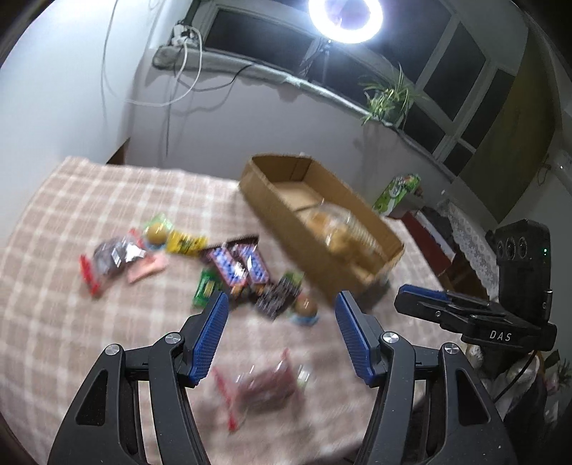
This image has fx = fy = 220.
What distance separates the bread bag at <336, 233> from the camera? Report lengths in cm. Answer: Roughly 23.6 centimeters.
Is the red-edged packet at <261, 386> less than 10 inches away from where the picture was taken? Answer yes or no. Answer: Yes.
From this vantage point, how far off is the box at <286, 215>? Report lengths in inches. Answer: Roughly 10.7 inches.
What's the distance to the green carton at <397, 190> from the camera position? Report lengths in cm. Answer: Roughly 88.1 centimeters.
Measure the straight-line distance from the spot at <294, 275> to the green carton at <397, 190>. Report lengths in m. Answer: Roughly 0.834 meters.
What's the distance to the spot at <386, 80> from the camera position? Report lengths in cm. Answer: Roughly 113.8 centimeters.
